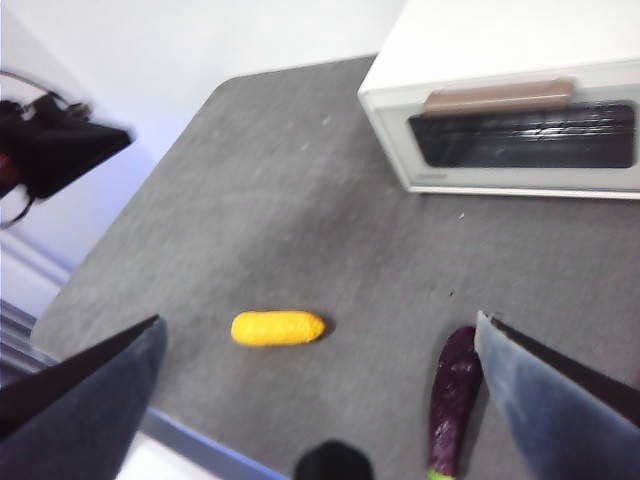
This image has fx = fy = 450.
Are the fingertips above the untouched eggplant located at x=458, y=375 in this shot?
Yes.
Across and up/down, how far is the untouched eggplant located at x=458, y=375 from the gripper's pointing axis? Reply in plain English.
Aligning the claw with the untouched eggplant located at x=458, y=375 in the gripper's frame takes 12.8 cm to the right and 21.2 cm down.
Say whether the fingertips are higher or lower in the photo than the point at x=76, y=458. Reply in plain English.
The fingertips are higher in the photo.
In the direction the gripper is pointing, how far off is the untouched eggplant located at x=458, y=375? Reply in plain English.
The remaining forward travel before the fingers are even with the untouched eggplant located at x=458, y=375 is 24.7 cm.
